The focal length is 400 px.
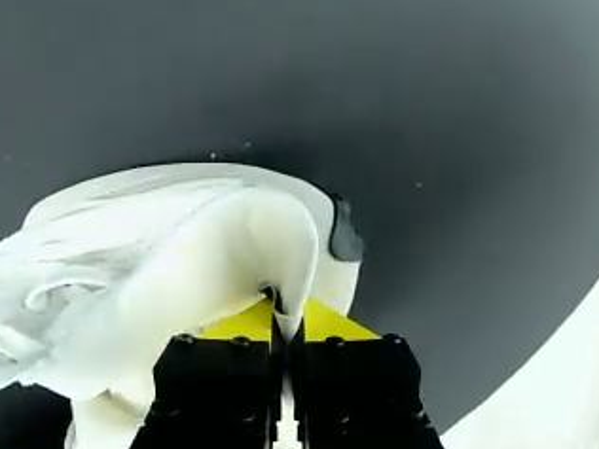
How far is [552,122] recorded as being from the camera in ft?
0.711

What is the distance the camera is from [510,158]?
0.207 metres

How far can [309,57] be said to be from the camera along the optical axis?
0.160 m

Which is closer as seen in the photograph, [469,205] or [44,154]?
[44,154]

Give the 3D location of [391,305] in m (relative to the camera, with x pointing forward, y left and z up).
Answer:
(0.193, -0.045, -0.041)

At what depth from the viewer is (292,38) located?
0.157 metres

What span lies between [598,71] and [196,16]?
0.293 metres

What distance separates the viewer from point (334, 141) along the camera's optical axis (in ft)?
0.556

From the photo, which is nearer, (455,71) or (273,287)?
(273,287)

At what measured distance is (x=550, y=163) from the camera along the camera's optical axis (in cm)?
22.1

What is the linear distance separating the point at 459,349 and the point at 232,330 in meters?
0.169

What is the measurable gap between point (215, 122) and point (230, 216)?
0.058 m

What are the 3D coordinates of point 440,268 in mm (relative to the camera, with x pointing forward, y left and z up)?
(200, -73, -24)

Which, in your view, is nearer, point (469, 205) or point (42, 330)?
point (42, 330)

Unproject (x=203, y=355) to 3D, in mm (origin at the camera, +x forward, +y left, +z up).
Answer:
(87, 21, -30)

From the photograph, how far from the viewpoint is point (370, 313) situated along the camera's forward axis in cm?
19.0

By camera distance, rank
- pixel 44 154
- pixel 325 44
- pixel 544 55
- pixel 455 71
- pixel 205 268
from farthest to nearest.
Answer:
pixel 544 55
pixel 455 71
pixel 325 44
pixel 44 154
pixel 205 268

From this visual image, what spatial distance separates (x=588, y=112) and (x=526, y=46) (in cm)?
8.5

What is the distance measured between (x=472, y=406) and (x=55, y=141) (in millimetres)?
280

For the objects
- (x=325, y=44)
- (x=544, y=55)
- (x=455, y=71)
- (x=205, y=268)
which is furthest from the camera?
(x=544, y=55)

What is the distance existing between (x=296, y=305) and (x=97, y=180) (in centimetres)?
9.0

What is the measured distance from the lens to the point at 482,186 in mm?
201

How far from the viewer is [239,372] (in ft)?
0.274
